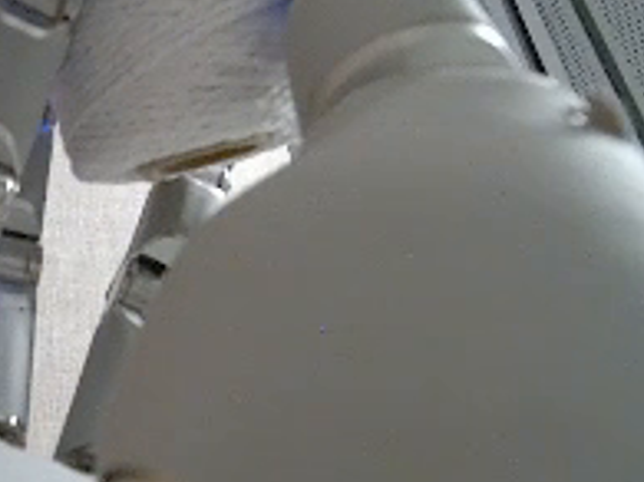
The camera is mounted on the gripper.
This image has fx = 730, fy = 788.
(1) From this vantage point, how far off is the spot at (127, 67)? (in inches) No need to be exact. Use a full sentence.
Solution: The camera is separated from the spot at (127, 67) by 4 in.
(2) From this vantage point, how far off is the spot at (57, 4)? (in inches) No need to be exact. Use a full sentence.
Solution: The camera is separated from the spot at (57, 4) by 4 in.
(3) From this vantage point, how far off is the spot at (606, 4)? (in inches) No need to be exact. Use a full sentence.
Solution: The camera is separated from the spot at (606, 4) by 57 in.
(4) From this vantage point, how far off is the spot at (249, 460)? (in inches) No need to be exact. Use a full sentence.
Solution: The camera is separated from the spot at (249, 460) by 2 in.
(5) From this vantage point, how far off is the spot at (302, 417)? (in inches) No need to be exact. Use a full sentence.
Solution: The camera is separated from the spot at (302, 417) by 2 in.
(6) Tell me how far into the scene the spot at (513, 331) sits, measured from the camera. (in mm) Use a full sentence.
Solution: The z-distance from the camera to the spot at (513, 331) is 60 mm.
